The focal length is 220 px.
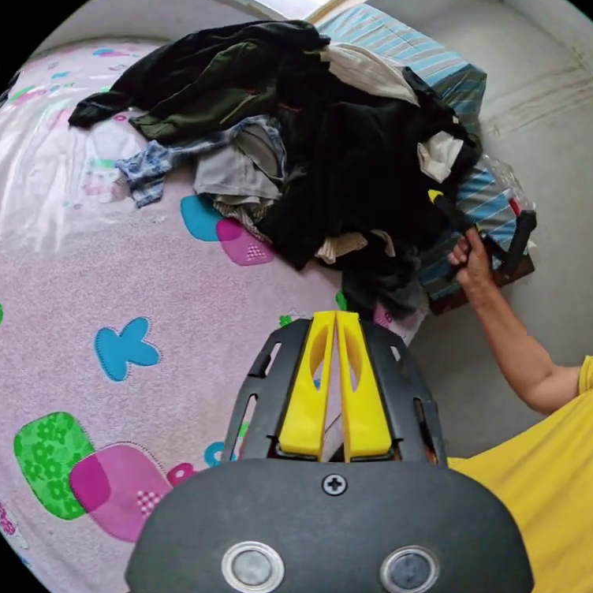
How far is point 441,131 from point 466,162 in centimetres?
15.0

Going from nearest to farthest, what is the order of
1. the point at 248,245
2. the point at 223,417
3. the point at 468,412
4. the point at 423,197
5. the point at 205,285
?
the point at 223,417 < the point at 205,285 < the point at 248,245 < the point at 423,197 < the point at 468,412

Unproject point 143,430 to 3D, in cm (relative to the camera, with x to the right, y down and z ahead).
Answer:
(-22.1, 17.6, 23.4)

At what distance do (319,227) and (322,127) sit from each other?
0.279 m

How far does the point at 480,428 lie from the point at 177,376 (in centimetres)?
273.4

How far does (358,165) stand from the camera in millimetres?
520

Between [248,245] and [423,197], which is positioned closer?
[248,245]

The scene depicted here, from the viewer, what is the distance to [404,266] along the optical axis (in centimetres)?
80.8

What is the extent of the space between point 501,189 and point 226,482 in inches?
57.75

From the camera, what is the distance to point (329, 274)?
0.682 metres

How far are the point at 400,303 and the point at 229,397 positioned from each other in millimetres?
687

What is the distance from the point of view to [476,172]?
833 mm

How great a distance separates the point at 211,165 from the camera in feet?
1.560

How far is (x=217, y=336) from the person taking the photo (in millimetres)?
378

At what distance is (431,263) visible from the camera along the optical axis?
44.80 inches

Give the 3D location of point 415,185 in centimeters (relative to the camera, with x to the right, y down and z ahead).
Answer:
(40.3, -40.3, 66.0)

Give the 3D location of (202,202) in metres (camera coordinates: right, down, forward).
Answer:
(-0.226, -0.223, 0.483)

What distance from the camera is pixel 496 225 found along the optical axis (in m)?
0.834

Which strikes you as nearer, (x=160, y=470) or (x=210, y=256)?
(x=160, y=470)

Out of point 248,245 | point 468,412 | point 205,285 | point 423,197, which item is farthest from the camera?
point 468,412

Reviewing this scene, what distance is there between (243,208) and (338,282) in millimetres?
361

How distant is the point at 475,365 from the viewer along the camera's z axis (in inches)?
60.93

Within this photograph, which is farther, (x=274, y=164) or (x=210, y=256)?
(x=274, y=164)
